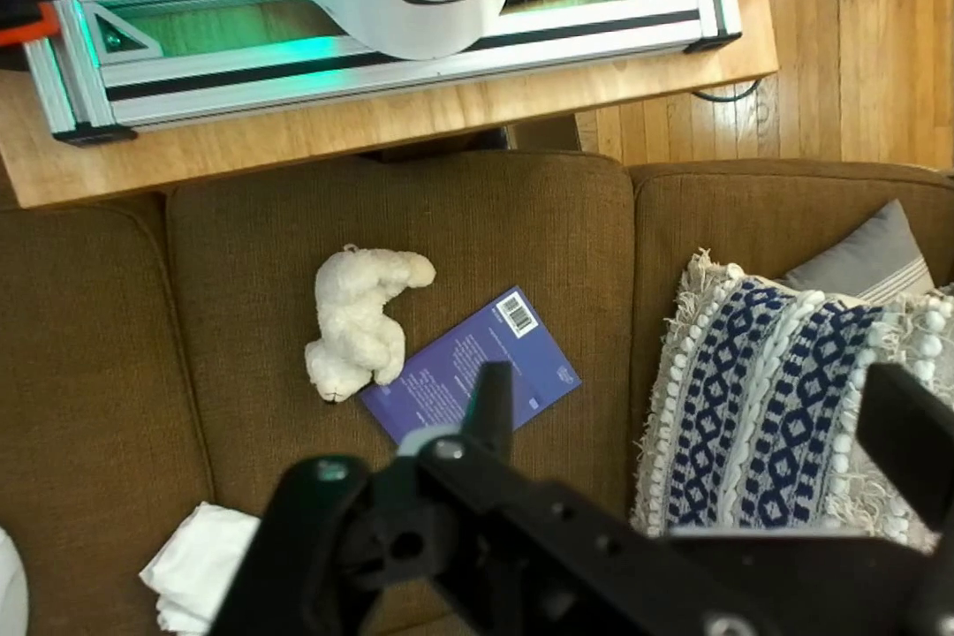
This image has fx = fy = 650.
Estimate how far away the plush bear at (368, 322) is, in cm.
72.7
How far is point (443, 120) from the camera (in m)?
0.663
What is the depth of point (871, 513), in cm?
58.8
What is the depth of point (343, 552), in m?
0.093
